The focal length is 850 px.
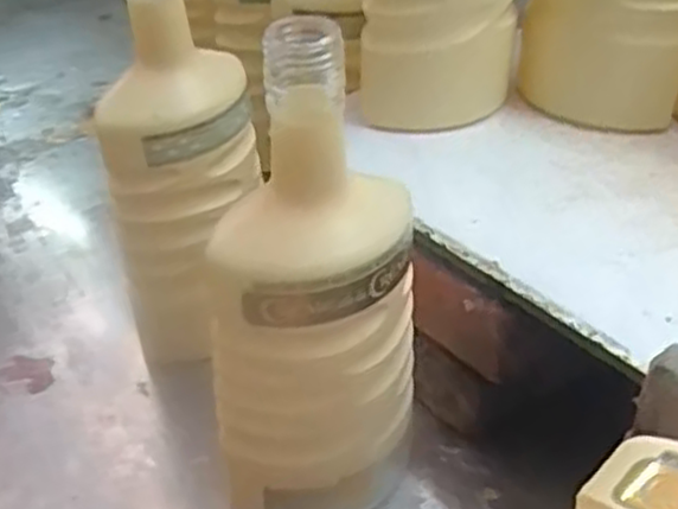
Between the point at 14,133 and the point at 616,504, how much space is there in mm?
641

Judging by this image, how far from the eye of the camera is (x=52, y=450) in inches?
18.89

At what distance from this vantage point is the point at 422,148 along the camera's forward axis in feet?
1.635

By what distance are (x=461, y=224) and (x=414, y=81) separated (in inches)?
4.12

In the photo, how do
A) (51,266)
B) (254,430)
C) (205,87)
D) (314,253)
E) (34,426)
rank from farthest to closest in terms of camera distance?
1. (51,266)
2. (34,426)
3. (205,87)
4. (254,430)
5. (314,253)

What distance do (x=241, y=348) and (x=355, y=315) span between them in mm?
52

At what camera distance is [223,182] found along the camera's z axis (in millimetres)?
468

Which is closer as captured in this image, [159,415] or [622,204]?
[622,204]

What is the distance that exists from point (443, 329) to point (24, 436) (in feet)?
0.827

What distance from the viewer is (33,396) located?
0.515 metres

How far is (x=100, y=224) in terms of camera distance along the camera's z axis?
651 mm

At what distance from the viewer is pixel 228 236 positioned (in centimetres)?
35.0

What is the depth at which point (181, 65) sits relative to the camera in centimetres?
44.8

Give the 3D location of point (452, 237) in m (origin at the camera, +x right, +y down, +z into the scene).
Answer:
(0.057, -0.008, 0.431)

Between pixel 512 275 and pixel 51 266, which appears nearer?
pixel 512 275

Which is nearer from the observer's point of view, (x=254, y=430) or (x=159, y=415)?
(x=254, y=430)

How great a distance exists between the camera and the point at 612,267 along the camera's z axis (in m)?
0.403

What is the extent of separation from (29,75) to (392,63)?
470 millimetres

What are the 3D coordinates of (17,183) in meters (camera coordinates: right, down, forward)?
(-0.263, -0.058, 0.687)

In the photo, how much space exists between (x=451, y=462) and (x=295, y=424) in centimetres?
12.5

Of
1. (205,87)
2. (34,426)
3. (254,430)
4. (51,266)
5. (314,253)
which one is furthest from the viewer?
(51,266)

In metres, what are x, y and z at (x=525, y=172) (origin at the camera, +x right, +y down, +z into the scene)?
(0.102, -0.045, 0.470)

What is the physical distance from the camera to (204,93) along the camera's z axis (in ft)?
1.449
